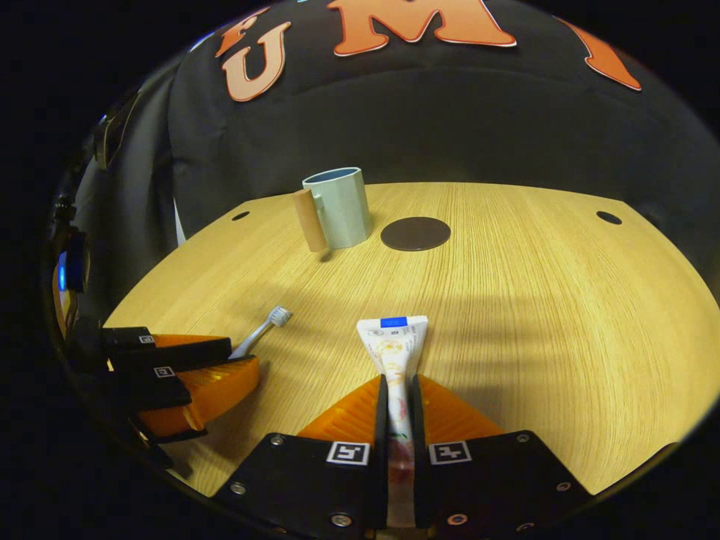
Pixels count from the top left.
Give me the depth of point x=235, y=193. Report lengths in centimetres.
70.0 cm
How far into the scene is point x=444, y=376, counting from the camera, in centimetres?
13.9 cm
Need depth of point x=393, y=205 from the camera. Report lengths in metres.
0.389 m
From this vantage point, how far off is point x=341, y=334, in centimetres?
19.2 cm
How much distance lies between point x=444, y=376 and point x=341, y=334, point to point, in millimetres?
91 mm
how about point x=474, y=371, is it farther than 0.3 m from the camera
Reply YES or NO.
NO
